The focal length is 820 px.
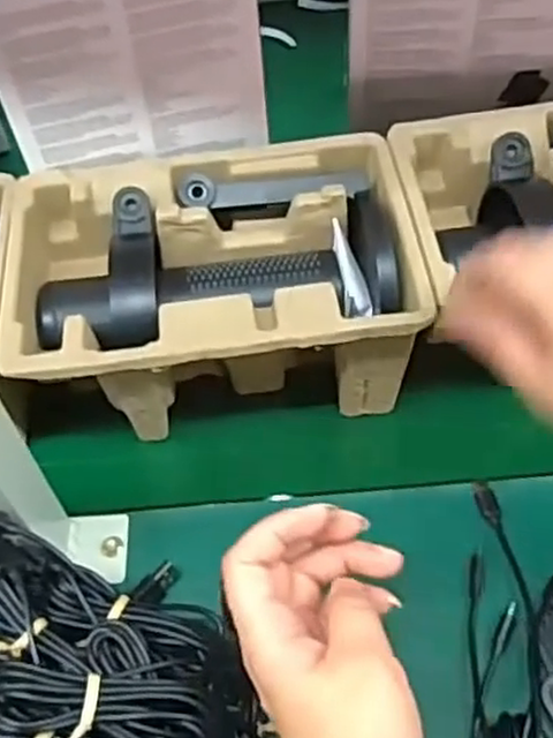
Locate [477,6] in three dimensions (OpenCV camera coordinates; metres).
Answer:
(0.123, -0.225, 0.504)

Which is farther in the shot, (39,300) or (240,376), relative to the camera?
(240,376)

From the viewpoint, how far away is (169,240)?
478 millimetres

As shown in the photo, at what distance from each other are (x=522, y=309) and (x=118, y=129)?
0.260 metres

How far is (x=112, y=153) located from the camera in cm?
48.9

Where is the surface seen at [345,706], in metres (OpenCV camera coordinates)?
(0.023, 0.118, 0.300)

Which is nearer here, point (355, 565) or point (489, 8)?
point (355, 565)

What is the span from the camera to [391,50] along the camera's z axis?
53.0cm

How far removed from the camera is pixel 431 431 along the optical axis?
526mm

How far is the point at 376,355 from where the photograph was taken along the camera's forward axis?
459mm

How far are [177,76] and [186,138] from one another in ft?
0.140

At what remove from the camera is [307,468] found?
0.540m

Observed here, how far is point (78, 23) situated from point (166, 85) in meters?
0.066

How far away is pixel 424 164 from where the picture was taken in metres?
0.504

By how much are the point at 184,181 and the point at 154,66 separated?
6.8cm

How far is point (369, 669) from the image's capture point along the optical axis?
306 mm

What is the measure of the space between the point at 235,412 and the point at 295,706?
0.791 feet

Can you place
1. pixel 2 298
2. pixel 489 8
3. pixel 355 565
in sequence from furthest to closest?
1. pixel 489 8
2. pixel 2 298
3. pixel 355 565

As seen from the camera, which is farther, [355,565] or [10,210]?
[10,210]

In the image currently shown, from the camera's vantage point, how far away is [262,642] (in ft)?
1.056

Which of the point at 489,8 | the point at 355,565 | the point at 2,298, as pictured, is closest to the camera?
the point at 355,565

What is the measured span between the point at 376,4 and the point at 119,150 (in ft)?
0.603

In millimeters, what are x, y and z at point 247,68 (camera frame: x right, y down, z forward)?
(-18, -174, 465)
